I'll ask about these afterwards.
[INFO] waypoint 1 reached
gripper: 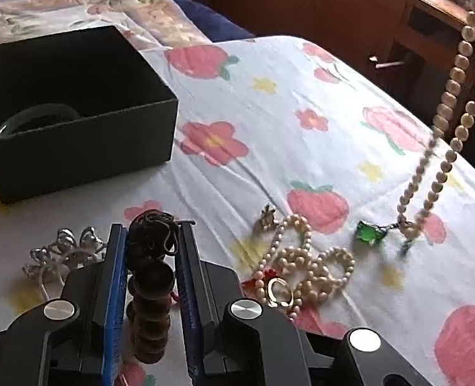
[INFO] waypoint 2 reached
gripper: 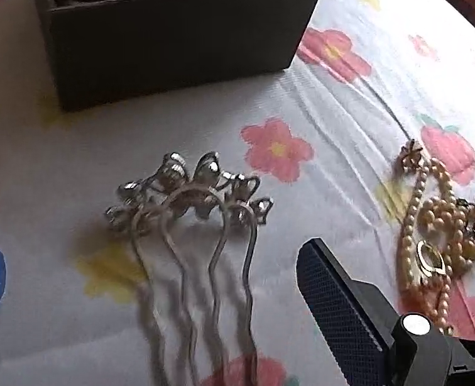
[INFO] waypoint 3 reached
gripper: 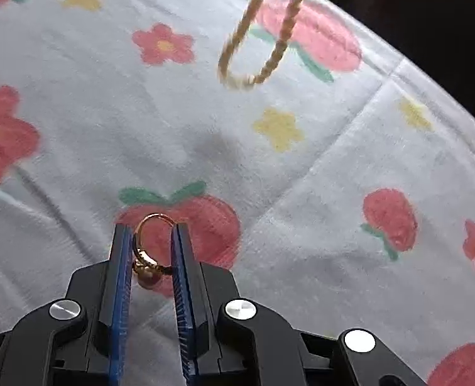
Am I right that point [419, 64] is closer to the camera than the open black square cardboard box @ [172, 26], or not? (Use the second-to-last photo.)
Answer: No
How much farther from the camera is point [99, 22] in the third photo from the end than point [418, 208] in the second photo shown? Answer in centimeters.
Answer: 83.8 cm
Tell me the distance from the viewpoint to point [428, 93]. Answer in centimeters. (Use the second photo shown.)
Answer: About 24.3 cm
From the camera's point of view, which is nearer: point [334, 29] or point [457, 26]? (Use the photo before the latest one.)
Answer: Point [334, 29]
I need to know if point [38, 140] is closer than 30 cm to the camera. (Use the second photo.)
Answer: Yes
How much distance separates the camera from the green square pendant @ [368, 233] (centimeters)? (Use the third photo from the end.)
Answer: About 27.3 cm
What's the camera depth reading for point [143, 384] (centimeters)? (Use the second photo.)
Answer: About 11.4 cm
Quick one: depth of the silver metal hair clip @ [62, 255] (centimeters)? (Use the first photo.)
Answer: About 19.7 cm
